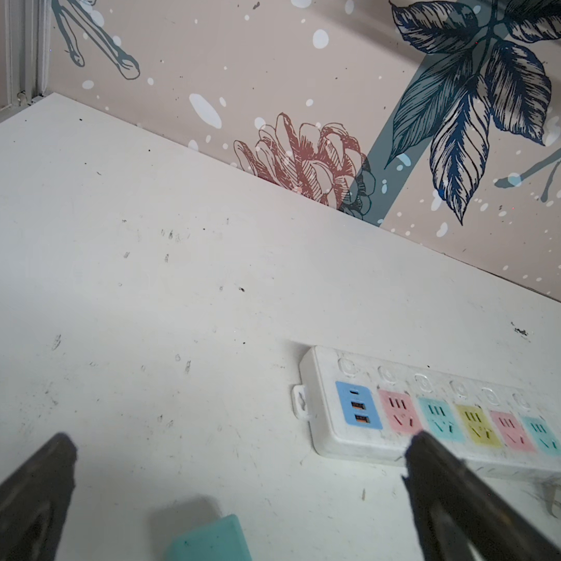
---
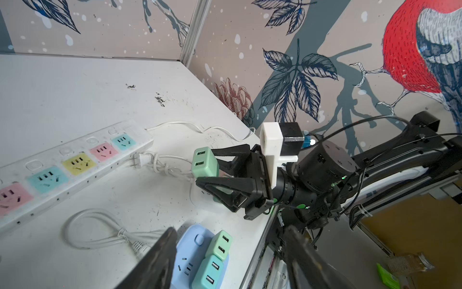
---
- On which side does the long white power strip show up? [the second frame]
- Left
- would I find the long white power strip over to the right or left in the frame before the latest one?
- Right
